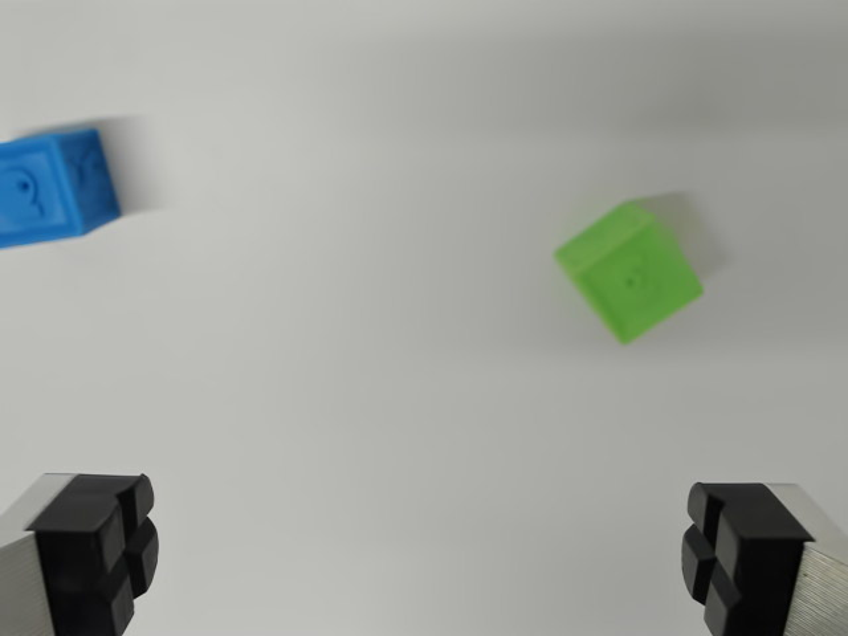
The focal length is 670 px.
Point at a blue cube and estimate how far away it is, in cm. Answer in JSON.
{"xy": [53, 187], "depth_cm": 35.0}
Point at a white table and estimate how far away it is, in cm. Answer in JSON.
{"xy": [371, 345], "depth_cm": 43.3}
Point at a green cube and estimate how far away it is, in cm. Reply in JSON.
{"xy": [628, 269], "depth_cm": 37.0}
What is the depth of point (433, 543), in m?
0.482
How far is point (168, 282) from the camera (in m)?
0.418
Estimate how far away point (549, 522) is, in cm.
47.8
